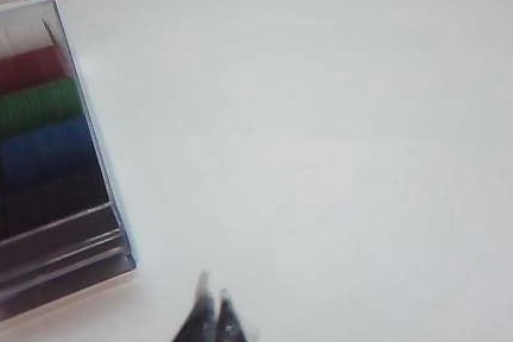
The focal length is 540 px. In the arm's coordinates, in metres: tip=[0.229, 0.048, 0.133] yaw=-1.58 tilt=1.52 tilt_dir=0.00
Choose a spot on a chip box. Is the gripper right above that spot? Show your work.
Chip box: at (18, 165)
Spot straight below the gripper: below the picture
Gap right in the picture ≈ -0.114 m
Gap up in the picture ≈ 0.127 m
Picture right, in the arm's axes = (cos(yaw), sin(yaw)) = (cos(-1.58), sin(-1.58)) = (-0.009, -1.000)
Picture up, in the arm's axes = (-sin(yaw), cos(yaw)) = (1.000, -0.009)
Move = gap right × picture right + gap up × picture up = -0.114 × (-0.009, -1.000) + 0.127 × (1.000, -0.009) = (0.128, 0.113) m
New position = tip + move = (0.229, 0.048) + (0.128, 0.113) = (0.357, 0.161) m
Distance to move = √(0.128² + 0.113²) = 0.171 m
Lined up (within 0.02 m)? 0.171 ≥ 0.02, so no
